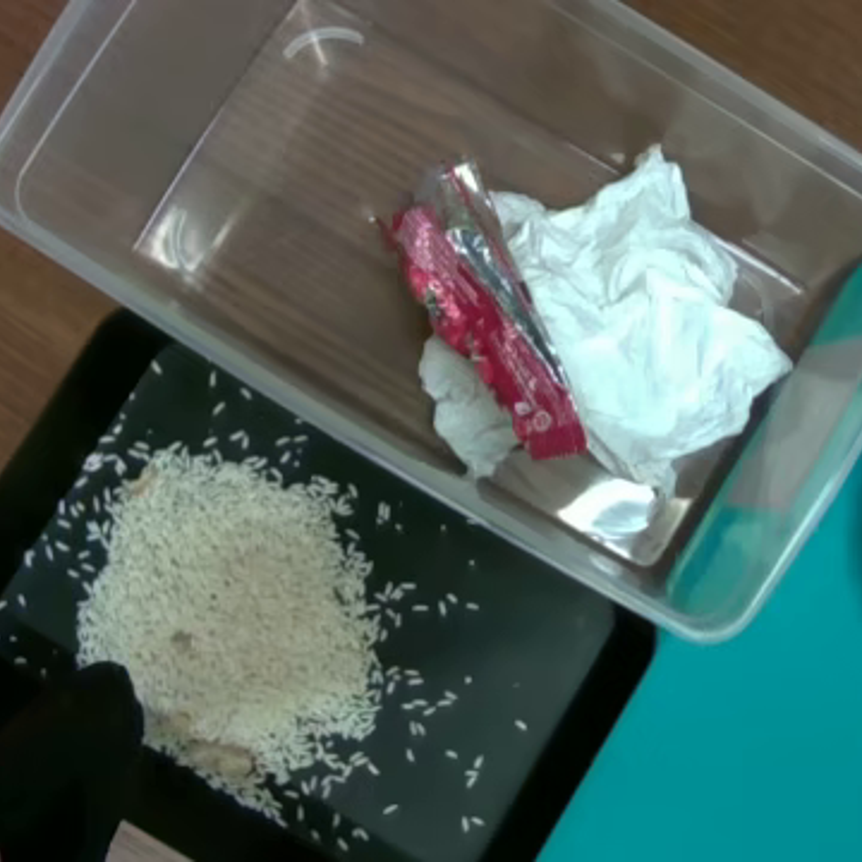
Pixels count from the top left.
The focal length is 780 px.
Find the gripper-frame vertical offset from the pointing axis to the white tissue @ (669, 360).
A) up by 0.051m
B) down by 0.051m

B) down by 0.051m

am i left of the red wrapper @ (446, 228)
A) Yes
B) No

B) No

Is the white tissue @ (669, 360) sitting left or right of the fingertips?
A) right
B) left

A) right

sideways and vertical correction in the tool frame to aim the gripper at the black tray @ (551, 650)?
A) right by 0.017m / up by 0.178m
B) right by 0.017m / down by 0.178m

B) right by 0.017m / down by 0.178m

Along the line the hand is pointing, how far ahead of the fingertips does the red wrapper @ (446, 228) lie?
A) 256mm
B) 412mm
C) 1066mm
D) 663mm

A) 256mm

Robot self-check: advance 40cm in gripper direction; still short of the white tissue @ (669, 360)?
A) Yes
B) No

B) No

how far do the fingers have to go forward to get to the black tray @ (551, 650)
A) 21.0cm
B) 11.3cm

A) 21.0cm

